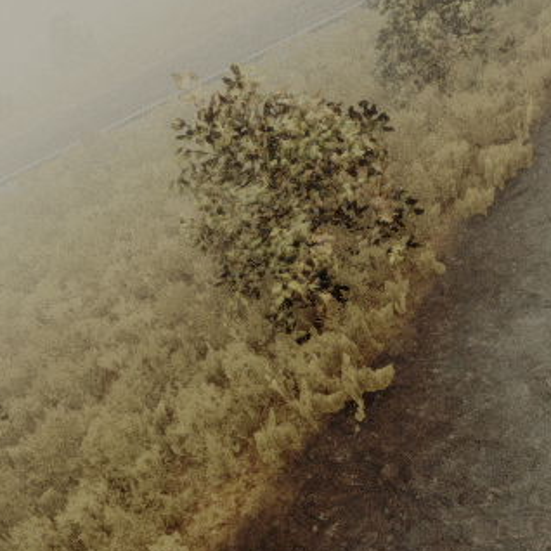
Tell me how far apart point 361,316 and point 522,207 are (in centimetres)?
261

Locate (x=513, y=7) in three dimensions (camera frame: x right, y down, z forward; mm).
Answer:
(4149, -4527, 10558)

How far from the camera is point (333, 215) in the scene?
6.25 meters

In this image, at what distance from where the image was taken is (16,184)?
706 inches

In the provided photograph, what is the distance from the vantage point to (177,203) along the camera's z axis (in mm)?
10119

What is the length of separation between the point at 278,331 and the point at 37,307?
4920 mm

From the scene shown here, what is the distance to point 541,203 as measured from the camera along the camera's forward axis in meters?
6.68

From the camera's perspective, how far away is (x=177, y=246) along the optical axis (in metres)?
8.64

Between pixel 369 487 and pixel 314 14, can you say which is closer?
pixel 369 487

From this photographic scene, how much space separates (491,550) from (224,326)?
3731mm

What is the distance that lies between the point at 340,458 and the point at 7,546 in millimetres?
3257

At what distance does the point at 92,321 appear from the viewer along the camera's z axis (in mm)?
7884

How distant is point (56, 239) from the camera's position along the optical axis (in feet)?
35.9

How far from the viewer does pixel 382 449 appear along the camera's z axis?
15.1 ft

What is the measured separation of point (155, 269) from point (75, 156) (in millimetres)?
9177

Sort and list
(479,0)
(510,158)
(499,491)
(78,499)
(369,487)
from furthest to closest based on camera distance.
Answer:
(479,0) → (510,158) → (78,499) → (369,487) → (499,491)

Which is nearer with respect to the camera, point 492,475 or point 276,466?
point 492,475

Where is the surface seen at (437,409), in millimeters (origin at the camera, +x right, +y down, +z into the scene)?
(1426, 1197, 4740)

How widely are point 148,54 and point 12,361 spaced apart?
2373 cm

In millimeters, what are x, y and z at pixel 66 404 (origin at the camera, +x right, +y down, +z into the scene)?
(-2576, 1617, 6674)

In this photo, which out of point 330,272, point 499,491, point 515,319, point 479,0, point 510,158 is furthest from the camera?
point 479,0

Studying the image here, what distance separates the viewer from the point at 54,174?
1588cm
